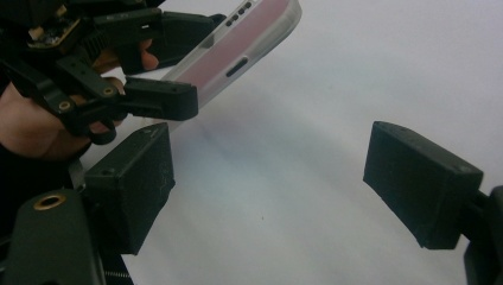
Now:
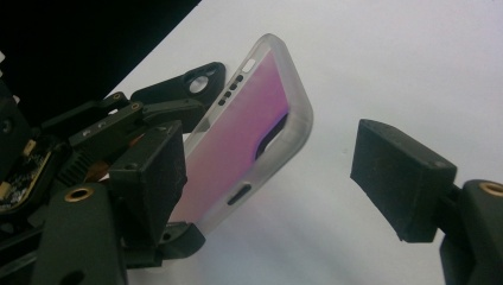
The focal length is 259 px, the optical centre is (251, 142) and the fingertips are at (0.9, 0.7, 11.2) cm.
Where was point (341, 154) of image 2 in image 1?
[326, 89]
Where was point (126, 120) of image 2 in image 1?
[145, 19]
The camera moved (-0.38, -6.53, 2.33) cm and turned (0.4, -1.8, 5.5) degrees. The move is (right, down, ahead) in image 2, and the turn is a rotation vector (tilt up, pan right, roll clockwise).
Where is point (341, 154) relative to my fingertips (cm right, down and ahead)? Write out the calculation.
Match in image 1: (326, 89)
Lens distortion: small
Without the rotation = (326, 89) rotated by (-0.4, 1.8, -5.5) degrees = (329, 83)
Parallax in y = 83 - 154 = -71 px
Pixels from centre = 83 - 142 = -59 px
Depth = (focal length * move down - pixels from centre * move ahead) / parallax = (259 * (-6.53) - (-59) * 2.33) / (-71) = (-1691.27 - (-137.47)) / (-71) = -1553.8 / (-71) = 21.9 cm
Right of the camera = (x - centre x) * depth / focal length = (341 - 251) * 21.9 / 259 = 7.6 cm
Down from the camera = (y - centre y) * depth / focal length = (154 - 142) * 21.9 / 259 = 1.0 cm
From the fingertips = (right, down, depth) - fingertips = (7.6, 1.0, 21.9) - (0.9, 0.7, 11.2) = (6.7, 0.3, 10.7) cm
Between the fingers? no
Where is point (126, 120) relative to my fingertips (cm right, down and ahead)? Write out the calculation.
Match in image 1: (145, 19)
Lens distortion: small
Without the rotation = (145, 19) rotated by (-0.4, 1.8, -5.5) degrees = (144, 33)
Parallax in y = 33 - 120 = -87 px
Pixels from centre = 33 - 142 = -109 px
Depth = (focal length * move down - pixels from centre * move ahead) / parallax = (259 * (-6.53) - (-109) * 2.33) / (-87) = (-1691.27 - (-253.97)) / (-87) = -1437.3 / (-87) = 16.5 cm
Right of the camera = (x - centre x) * depth / focal length = (126 - 251) * 16.5 / 259 = -8.0 cm
Down from the camera = (y - centre y) * depth / focal length = (120 - 142) * 16.5 / 259 = -1.4 cm
From the fingertips = (right, down, depth) - fingertips = (-8.0, -1.4, 16.5) - (0.9, 0.7, 11.2) = (-8.9, -2.1, 5.3) cm
Between the fingers? no
